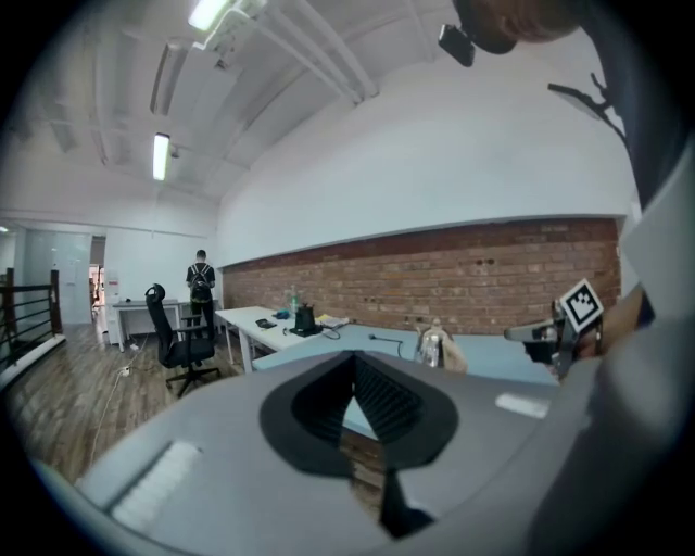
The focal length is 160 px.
the spot at pixel x=258, y=248 distance from viewpoint: 72 in
estimated depth of the spot at pixel x=376, y=426: 3 in
viewer distance to the spot at pixel x=287, y=314: 58 in
the spot at pixel x=352, y=214 compared to the spot at pixel x=232, y=371, nearer: the spot at pixel x=352, y=214
farther of the spot at pixel x=454, y=361 and the spot at pixel x=383, y=392: the spot at pixel x=454, y=361
direct distance the spot at pixel x=258, y=248–the spot at pixel x=352, y=214: 53 in
estimated 3D distance, the spot at pixel x=232, y=371 to the spot at pixel x=383, y=392: 91 in
